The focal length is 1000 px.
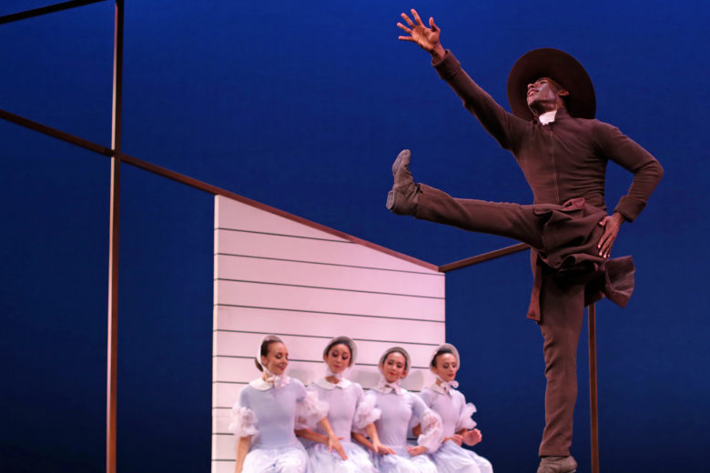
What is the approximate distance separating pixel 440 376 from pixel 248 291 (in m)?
1.39

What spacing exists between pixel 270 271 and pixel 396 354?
936 mm

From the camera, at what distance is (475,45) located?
813 cm

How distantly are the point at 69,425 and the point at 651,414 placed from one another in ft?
13.6

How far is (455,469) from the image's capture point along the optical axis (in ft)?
19.1

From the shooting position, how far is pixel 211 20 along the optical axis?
8.01 meters

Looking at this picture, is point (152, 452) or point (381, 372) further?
point (152, 452)

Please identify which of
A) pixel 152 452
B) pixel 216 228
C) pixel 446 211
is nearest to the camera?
pixel 446 211

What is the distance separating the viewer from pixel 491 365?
7.42m

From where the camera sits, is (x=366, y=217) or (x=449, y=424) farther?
(x=366, y=217)

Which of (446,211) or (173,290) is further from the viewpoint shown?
(173,290)

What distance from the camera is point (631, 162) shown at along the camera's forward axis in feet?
10.5

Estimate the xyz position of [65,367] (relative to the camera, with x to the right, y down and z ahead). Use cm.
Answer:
(-202, 92, 707)

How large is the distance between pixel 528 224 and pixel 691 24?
5.40 meters

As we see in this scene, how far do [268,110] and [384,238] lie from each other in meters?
1.36

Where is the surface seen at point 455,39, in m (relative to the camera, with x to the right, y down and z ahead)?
(0.82, -1.61, 8.17)

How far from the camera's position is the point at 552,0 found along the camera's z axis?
8040 millimetres

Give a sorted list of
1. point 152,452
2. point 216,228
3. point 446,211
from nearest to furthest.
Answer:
point 446,211 < point 216,228 < point 152,452

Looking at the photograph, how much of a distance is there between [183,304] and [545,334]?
4.57m

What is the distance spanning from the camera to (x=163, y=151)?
770 cm

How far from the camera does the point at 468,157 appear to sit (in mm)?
7967

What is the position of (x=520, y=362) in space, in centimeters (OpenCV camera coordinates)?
(123, 94, 742)

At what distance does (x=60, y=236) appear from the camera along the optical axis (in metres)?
7.19
